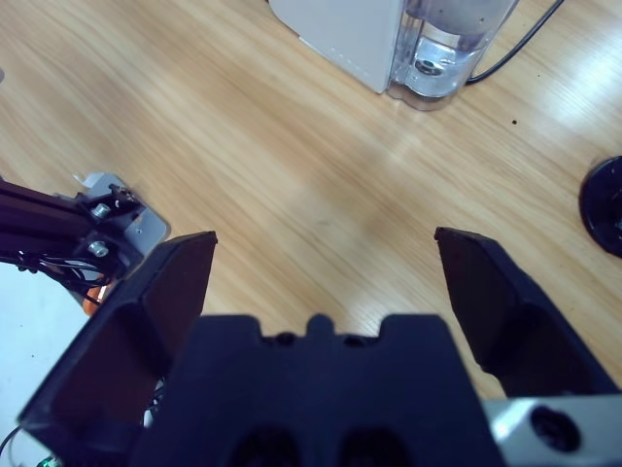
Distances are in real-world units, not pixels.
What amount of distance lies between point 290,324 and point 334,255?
0.09m

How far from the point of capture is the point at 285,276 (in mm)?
313

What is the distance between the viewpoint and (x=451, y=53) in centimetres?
24.0

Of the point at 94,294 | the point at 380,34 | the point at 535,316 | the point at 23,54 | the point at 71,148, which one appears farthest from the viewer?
the point at 23,54

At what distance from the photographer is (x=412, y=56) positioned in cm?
26.2

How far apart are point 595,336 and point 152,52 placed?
1.951 ft

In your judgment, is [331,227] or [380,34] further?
[331,227]

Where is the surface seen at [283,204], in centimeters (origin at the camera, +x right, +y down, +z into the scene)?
(-4.0, -4.8, 32.2)

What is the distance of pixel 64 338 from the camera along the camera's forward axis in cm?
32.9

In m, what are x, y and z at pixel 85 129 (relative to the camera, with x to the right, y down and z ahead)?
(-0.293, -0.148, 0.356)

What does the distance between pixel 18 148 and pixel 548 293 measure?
2.139ft

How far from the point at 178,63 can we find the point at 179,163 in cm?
13.1

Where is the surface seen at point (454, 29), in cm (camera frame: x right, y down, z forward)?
(10.2, -16.5, 21.5)

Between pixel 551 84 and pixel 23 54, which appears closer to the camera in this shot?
pixel 551 84

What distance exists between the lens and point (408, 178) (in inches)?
12.36

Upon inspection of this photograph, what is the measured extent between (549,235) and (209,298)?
14.33 inches

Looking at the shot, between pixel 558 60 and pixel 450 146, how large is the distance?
15.9cm

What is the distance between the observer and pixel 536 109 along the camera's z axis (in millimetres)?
310

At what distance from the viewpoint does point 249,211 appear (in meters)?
0.32

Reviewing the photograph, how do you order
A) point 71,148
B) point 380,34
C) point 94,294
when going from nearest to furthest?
point 380,34 < point 94,294 < point 71,148

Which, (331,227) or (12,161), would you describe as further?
(12,161)

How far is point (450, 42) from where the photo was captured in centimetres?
22.9

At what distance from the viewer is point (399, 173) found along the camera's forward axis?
1.034 ft
